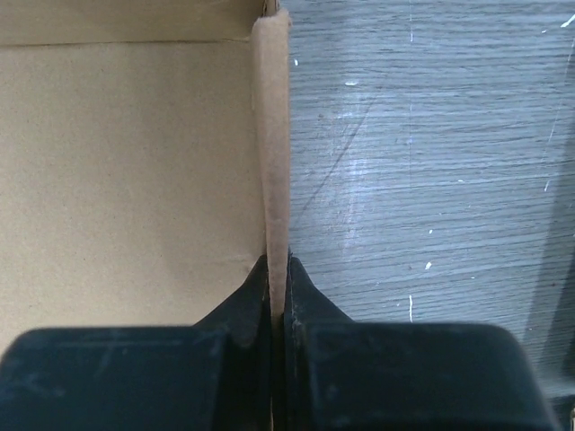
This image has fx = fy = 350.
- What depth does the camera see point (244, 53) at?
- 4.7 inches
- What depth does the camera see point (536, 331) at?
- 7.6 inches
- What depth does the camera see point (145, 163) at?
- 5.3 inches
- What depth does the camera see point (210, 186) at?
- 5.4 inches
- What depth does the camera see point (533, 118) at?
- 5.7 inches
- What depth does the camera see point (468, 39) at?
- 5.1 inches
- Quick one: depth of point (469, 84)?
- 5.3 inches
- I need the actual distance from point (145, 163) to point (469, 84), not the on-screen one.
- 5.1 inches
